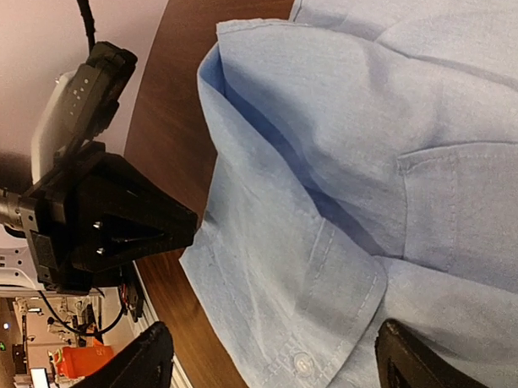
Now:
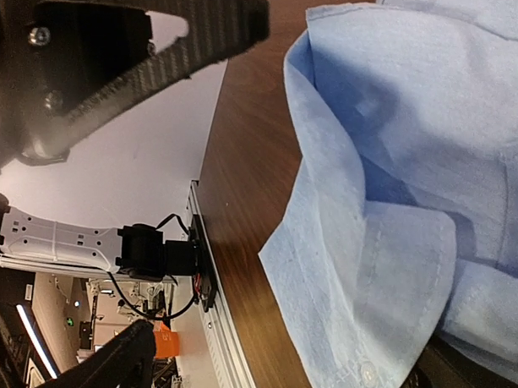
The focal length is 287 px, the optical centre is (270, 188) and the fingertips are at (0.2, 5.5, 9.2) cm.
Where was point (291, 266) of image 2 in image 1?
[211, 270]
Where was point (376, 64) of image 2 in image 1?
[283, 77]
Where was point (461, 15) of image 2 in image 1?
[368, 32]
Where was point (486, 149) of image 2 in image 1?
[384, 157]
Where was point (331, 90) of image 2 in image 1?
[242, 101]
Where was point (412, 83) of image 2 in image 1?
[317, 95]
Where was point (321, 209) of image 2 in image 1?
[239, 214]
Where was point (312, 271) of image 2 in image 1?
[231, 274]
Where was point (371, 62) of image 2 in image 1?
[278, 76]
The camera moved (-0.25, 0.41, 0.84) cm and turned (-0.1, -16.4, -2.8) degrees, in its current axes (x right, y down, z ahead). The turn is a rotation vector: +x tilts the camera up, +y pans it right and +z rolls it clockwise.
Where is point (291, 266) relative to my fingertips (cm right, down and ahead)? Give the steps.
Same point in image 1: (211, 270)
Lens distortion: small
With the camera's turn undone = (211, 270) rotated by (0.1, 16.4, 2.8) degrees = (290, 267)
Disparity in x = 290 - 291 = -1 px, too small to triangulate
Depth ≈ 18.5 cm
Right of the camera ≈ 1.4 cm
Down from the camera ≈ 5.2 cm
From the fingertips = (right, down, depth) - fingertips = (1.4, 5.2, 18.5) - (0.2, 5.5, 9.2) = (1.2, -0.3, 9.3) cm
Between the fingers? no
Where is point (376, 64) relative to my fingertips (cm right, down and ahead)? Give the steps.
Same point in image 1: (283, 77)
Lens distortion: too large to triangulate
Depth ≈ 11.4 cm
Right of the camera ≈ 4.7 cm
Down from the camera ≈ -5.5 cm
From the fingertips = (right, down, depth) - fingertips = (4.7, -5.5, 11.4) - (0.2, 5.5, 9.2) = (4.5, -11.0, 2.2) cm
Between the fingers? no
